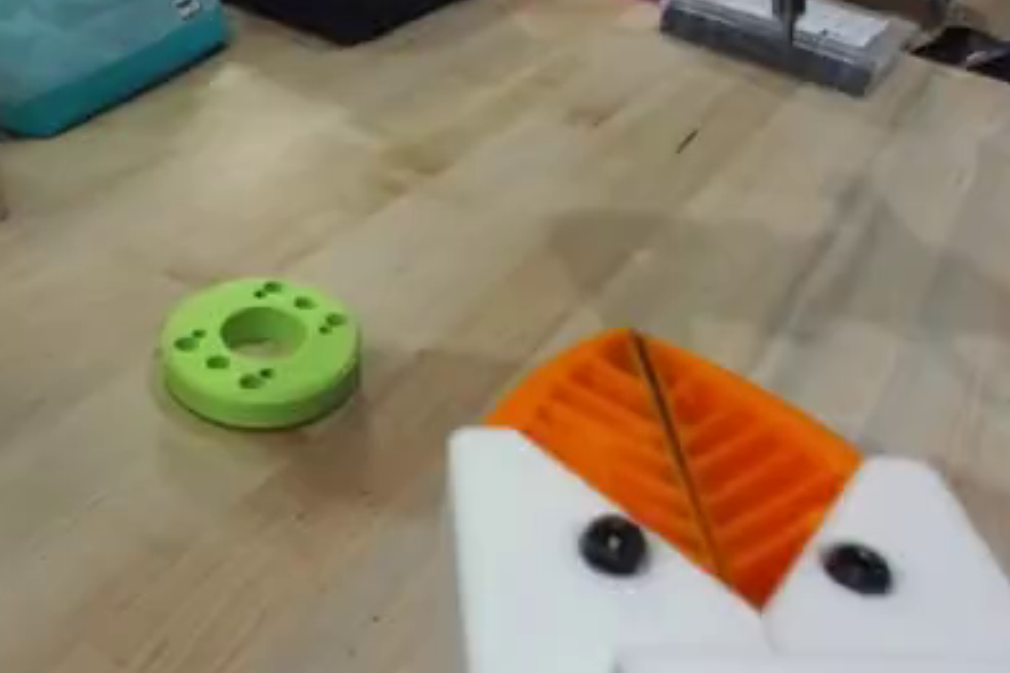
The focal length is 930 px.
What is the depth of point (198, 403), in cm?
39.1
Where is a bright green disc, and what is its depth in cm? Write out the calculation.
Position in the image: (256, 341)
Opposite edges: (162, 354), (356, 354)
Apparent size = 356 - 162 = 194 px
Real size ≈ 8.4 cm
Depth = focal length * real size / apparent size = 930 * 8.4 / 194 = 40.3 cm
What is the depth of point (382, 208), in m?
0.55
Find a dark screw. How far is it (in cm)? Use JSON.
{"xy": [609, 543], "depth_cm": 11.1}
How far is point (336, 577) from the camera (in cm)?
34.2
